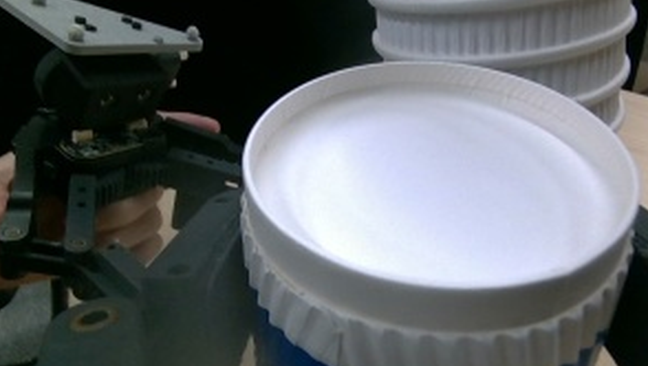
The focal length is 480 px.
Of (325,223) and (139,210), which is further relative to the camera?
(139,210)

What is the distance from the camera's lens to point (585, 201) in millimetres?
68

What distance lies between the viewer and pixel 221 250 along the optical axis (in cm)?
7.7

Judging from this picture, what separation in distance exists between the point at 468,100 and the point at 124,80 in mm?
178

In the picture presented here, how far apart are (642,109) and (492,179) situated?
1.664 ft

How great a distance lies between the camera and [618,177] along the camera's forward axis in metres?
0.069

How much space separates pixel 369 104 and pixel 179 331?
0.164ft

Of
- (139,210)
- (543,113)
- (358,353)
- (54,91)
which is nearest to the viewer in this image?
(358,353)

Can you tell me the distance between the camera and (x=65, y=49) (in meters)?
0.203

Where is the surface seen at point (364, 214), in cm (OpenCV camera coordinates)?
(0.6, 0.5, 7.0)

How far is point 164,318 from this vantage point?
70 mm

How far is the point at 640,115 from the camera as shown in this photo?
1.506 ft

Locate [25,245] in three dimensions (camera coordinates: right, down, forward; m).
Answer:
(-0.107, 0.023, 0.183)

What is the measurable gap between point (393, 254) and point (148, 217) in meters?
0.235

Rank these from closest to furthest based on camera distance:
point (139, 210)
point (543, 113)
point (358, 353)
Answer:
point (358, 353), point (543, 113), point (139, 210)

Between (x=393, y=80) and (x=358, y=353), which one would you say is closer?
(x=358, y=353)

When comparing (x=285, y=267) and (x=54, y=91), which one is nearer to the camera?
(x=285, y=267)

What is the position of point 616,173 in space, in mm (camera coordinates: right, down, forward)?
(45, -2, 70)

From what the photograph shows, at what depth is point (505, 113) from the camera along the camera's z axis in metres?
0.086

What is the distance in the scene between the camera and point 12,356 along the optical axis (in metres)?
1.347

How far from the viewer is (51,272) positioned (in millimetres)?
184

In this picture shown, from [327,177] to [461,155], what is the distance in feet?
0.074

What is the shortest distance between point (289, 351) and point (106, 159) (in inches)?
7.38
